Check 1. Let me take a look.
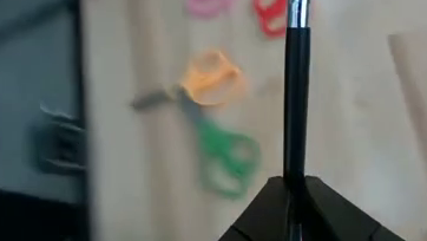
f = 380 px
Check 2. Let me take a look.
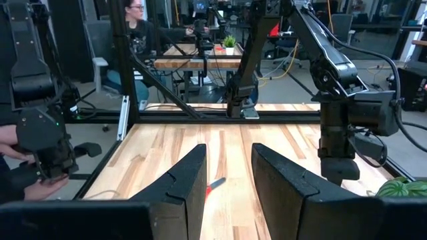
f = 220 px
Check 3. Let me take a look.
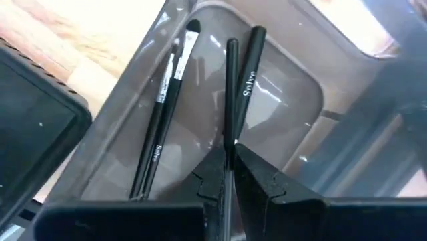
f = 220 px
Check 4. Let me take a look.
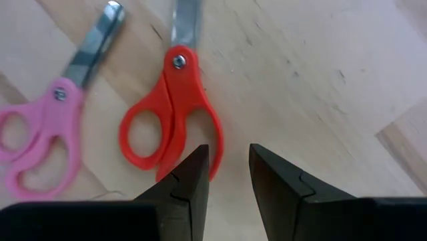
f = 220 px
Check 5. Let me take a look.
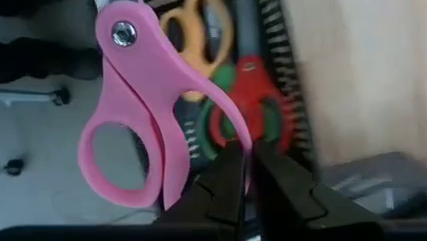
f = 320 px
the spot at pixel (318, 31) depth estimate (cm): 22.7
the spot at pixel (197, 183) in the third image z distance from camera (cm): 6.8
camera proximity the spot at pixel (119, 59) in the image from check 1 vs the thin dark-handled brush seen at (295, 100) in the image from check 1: thin dark-handled brush seen at (295, 100) in the image from check 1
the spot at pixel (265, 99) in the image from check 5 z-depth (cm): 22.6
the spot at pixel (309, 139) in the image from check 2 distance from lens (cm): 67.9
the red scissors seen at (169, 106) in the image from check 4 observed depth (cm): 11.1
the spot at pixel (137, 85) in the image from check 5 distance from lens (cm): 9.5
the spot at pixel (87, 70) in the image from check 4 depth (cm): 11.6
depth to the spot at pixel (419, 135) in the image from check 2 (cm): 229.9
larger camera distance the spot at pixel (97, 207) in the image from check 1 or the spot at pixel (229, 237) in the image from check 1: spot at pixel (97, 207) in the image from check 1
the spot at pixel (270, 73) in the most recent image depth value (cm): 22.3
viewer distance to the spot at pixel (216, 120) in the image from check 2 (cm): 76.6
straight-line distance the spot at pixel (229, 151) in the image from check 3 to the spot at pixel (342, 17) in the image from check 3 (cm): 12.6
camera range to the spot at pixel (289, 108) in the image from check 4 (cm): 11.3
